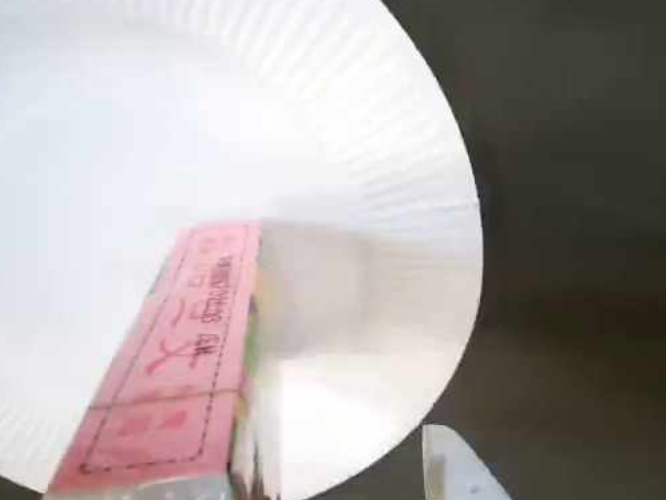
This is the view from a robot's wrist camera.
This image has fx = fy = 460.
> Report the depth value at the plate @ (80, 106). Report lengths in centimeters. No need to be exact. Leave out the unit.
13
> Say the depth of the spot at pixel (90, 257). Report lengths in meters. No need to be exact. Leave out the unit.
0.14
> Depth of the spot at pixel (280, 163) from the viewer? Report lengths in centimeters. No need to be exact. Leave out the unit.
13
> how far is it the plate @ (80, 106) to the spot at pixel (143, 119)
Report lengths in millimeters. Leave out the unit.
17
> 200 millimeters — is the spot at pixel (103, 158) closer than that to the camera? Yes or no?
yes
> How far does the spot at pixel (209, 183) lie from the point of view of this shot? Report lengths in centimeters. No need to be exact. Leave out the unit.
13
